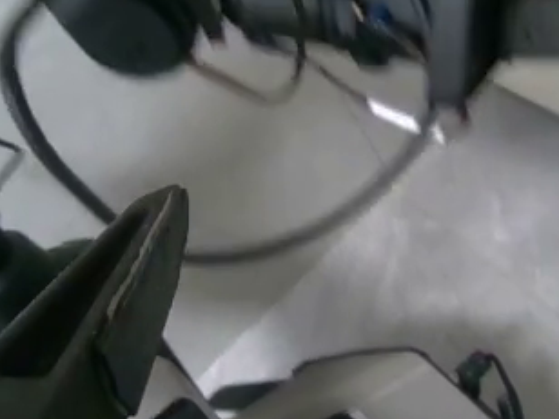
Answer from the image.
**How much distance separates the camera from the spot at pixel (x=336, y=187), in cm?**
99.4 cm

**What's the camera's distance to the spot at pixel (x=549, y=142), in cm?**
92.3 cm

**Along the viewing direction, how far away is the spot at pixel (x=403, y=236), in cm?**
99.3 cm

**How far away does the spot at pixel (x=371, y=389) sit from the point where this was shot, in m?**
0.629 m

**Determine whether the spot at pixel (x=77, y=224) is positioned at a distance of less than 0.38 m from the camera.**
nope

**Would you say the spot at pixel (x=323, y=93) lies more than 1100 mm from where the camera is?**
nope

